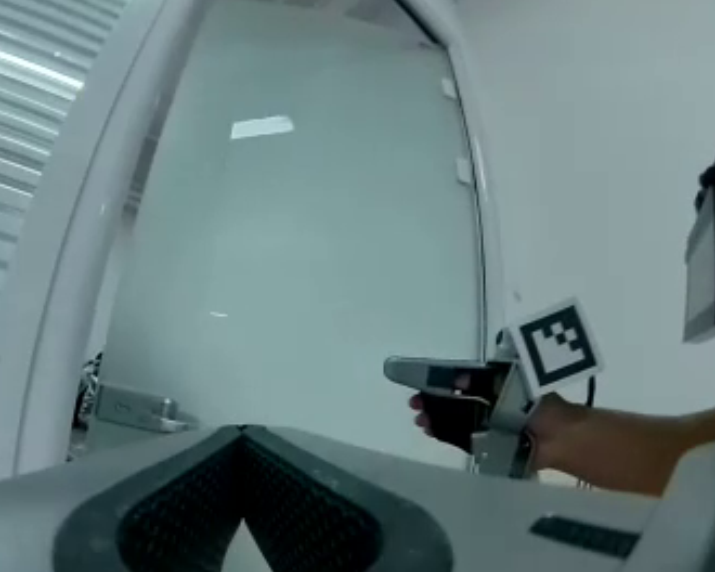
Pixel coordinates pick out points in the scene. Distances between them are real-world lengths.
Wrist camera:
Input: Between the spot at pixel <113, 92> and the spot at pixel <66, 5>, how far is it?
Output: 13.1 cm.
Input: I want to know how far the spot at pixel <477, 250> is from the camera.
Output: 91.8 cm.
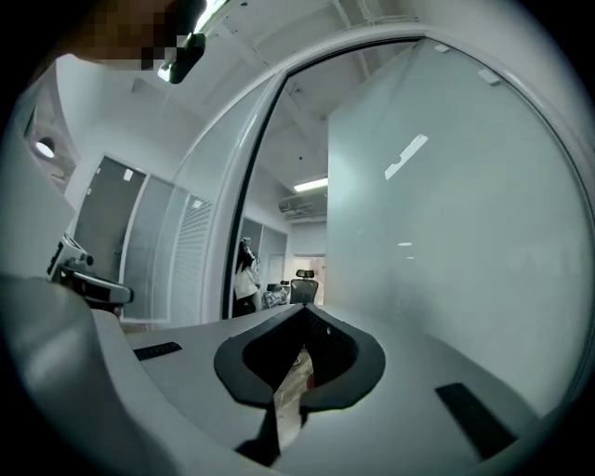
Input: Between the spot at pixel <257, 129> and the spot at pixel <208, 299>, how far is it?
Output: 60.8 cm.
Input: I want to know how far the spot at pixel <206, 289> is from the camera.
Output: 29.9 cm.
